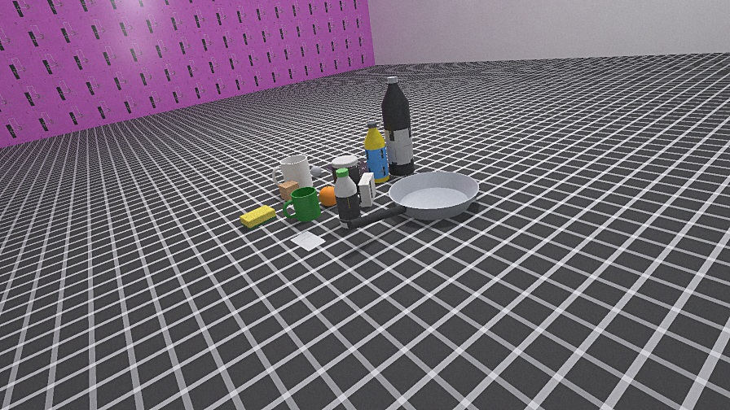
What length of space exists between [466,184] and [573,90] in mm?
1391

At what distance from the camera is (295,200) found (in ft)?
3.146

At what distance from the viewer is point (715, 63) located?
204.4cm

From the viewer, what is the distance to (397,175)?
1185 millimetres

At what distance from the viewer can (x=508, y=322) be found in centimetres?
56.6

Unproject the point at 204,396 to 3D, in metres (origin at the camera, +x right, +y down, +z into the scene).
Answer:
(-0.237, 0.284, 0.523)

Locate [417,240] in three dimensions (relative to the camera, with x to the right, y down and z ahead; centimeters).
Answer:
(12.2, 8.2, 81.8)

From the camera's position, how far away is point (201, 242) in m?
0.957

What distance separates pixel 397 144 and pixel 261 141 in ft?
3.381

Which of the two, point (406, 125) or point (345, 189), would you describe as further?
point (406, 125)

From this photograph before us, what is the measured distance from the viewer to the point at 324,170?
4.396 feet

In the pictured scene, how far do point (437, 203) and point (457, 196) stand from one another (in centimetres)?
6.6

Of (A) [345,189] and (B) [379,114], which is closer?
(A) [345,189]

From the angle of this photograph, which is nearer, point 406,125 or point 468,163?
point 406,125

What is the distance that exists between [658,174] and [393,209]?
2.360 ft

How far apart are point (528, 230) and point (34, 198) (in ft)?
6.475

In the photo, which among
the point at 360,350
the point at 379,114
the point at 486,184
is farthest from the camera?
the point at 379,114

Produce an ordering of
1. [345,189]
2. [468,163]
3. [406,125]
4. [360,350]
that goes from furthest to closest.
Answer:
[468,163]
[406,125]
[345,189]
[360,350]

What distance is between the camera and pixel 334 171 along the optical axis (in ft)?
3.499

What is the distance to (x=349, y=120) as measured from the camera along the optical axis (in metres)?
2.047

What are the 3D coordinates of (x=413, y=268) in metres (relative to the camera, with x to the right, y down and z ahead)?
(0.100, 0.130, 0.727)

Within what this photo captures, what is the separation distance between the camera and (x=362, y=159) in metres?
1.387

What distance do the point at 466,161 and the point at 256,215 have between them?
0.716m
